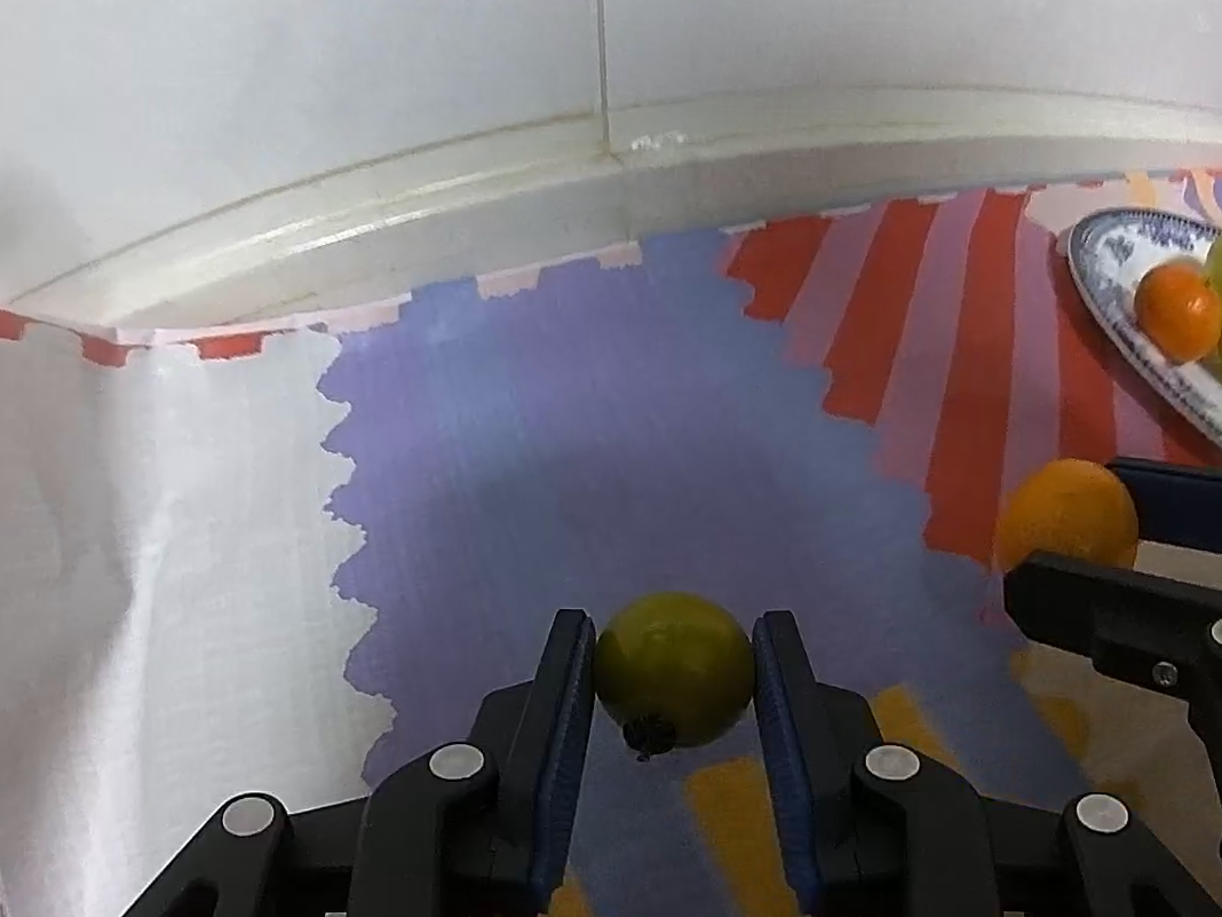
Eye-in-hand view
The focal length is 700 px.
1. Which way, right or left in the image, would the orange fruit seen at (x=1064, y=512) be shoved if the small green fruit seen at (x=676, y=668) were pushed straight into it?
Right.
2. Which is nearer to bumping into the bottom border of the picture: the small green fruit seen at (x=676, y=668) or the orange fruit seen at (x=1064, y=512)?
The small green fruit.
